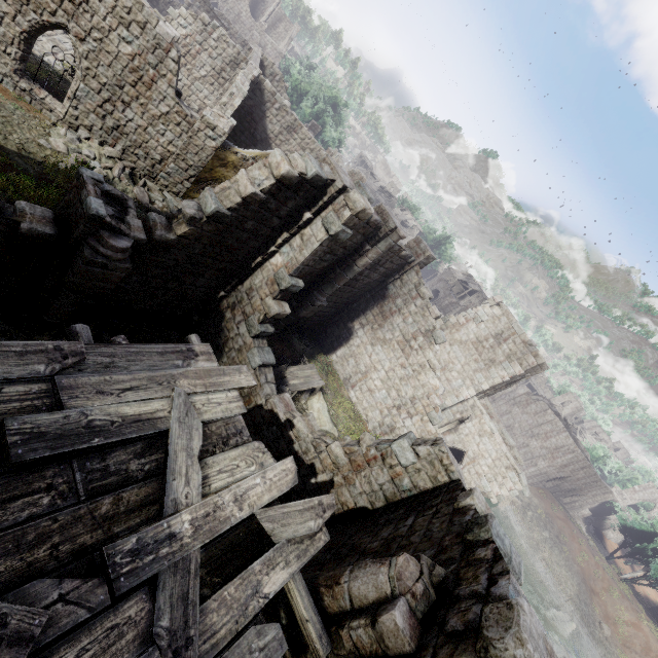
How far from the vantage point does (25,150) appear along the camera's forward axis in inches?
487

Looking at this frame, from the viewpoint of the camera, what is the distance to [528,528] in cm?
3694

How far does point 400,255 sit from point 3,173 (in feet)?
50.3

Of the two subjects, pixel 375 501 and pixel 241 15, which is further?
pixel 241 15

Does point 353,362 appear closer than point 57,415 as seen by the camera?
No

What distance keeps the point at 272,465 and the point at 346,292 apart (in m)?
14.3

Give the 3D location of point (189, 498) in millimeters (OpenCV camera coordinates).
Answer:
(-1398, 1697, 3301)

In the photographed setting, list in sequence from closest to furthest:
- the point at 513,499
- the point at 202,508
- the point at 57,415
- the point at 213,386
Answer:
the point at 57,415, the point at 202,508, the point at 213,386, the point at 513,499

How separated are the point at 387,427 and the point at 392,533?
12124 mm

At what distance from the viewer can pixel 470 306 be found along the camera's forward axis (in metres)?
60.9

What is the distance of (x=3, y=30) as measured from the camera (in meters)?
12.5

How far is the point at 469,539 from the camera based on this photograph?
15.8ft

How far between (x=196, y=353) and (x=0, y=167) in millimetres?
12641

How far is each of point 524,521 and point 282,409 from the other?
40.6 metres

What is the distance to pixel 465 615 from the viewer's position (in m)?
3.44

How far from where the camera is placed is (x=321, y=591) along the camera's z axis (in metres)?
4.31

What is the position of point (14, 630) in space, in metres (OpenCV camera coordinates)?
(-1.88, 1.81, 1.97)

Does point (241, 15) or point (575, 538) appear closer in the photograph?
point (575, 538)

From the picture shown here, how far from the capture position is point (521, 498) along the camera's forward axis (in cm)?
4041

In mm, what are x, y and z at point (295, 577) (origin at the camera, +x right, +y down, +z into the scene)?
(-381, 2829, 3748)

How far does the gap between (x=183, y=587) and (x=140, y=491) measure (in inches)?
35.6

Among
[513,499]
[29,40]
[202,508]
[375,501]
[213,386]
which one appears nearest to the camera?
[202,508]

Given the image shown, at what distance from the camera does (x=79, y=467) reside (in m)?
2.85
